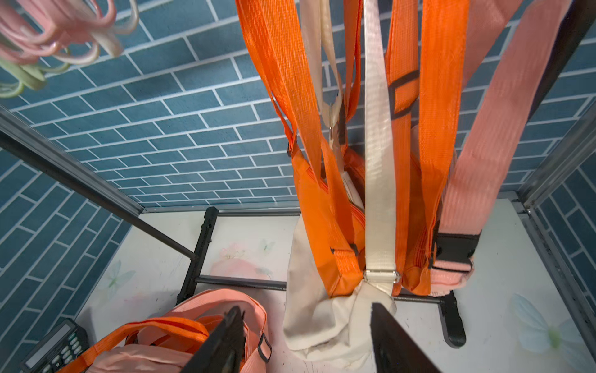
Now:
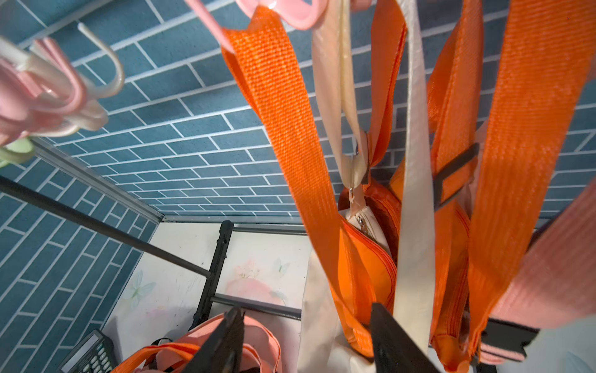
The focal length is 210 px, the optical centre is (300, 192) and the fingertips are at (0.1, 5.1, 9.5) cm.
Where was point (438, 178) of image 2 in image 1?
[391, 87]
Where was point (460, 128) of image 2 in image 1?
[405, 51]
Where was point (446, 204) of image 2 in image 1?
[400, 118]
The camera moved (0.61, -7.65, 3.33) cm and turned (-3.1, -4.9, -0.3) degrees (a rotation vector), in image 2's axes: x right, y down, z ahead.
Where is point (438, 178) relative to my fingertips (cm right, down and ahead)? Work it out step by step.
Same point in image 1: (391, 87)
Lens distortion: small, but non-square pixels can throw off triangulation
Estimated depth ≈ 12.1 cm
Right of the camera = (x − centre x) × depth ÷ focal length = (438 − 300) × 12.1 ÷ 210 = 8.0 cm
Down from the camera = (y − centre y) × depth ÷ focal length = (178 − 192) × 12.1 ÷ 210 = -0.8 cm
From the fingertips = (right, down, depth) − fingertips = (8.0, -0.8, 12.1) − (0.1, 5.1, 9.5) = (7.9, -5.9, 2.6) cm
Between the fingers? no
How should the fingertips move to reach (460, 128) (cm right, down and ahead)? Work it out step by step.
Same point in image 1: (405, 51)
Lens distortion: small, but non-square pixels can throw off triangulation
Estimated depth ≈ 11.7 cm
Right of the camera ≈ 8.9 cm
Down from the camera ≈ -3.4 cm
From the fingertips = (right, down, depth) − fingertips = (8.9, -3.4, 11.7) − (0.1, 5.1, 9.5) = (8.8, -8.5, 2.2) cm
Between the fingers? no
